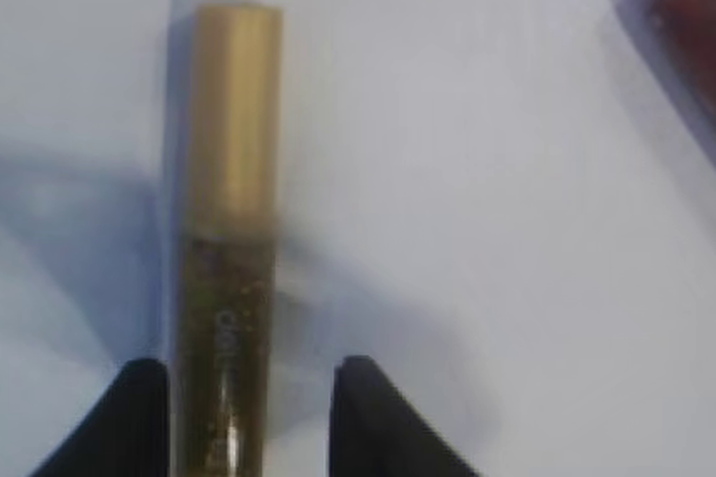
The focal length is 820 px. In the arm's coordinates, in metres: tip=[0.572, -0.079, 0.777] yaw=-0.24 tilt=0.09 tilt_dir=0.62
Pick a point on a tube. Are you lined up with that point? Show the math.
Tube: at (227, 259)
Going straight down, the gripper lands at: (251, 415)
Error right in the image ≈ -0.003 m
Error up in the image ≈ 0.025 m
Image right, in the arm's axes = (cos(yaw), sin(yaw)) = (cos(-0.24), sin(-0.24)) = (0.971, -0.238)
Image up, in the arm's axes = (-sin(yaw), cos(yaw)) = (0.238, 0.971)
Move = error right × image right + error up × image up = -0.003 × (0.971, -0.238) + 0.025 × (0.238, 0.971) = (0.003, 0.025) m
New position = tip + move = (0.572, -0.079) + (0.003, 0.025) = (0.575, -0.054) m
Length of the move = √(0.003² + 0.025²) = 0.025 m
Lined up (within 0.02 m)? 0.025 ≥ 0.02, so no
